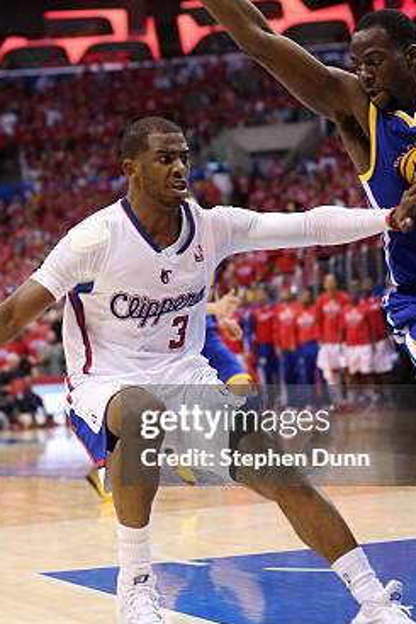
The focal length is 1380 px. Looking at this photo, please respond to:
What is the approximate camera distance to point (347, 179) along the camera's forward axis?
2703 centimetres

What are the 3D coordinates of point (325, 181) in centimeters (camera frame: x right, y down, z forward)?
(236, -264, 2775)

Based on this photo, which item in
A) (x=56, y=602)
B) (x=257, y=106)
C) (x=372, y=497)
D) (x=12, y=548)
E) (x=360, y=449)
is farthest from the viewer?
(x=257, y=106)

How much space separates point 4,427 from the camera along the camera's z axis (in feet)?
63.0

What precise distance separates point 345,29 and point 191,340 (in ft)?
103

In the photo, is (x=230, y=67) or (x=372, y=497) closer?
(x=372, y=497)

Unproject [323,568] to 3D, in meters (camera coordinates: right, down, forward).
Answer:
(0.57, 1.26, 6.82)

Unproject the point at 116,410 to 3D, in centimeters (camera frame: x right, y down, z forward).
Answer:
(-33, 36, 500)

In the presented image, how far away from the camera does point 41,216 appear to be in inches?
1159

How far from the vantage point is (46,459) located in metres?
14.5

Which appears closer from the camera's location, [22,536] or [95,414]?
[95,414]

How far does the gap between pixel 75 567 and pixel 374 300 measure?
34.7ft

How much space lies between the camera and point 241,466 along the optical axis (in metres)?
5.11

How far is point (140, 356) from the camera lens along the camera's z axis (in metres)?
5.26

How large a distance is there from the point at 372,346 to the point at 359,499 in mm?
7488

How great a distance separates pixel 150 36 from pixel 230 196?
9.70 m

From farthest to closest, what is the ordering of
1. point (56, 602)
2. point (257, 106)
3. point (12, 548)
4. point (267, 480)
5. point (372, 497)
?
point (257, 106) → point (372, 497) → point (12, 548) → point (56, 602) → point (267, 480)

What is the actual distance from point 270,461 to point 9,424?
1467cm

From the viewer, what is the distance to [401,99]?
16.8 feet

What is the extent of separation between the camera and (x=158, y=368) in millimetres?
5272

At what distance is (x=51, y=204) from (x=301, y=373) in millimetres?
12589

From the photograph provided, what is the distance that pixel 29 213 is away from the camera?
29.5 m
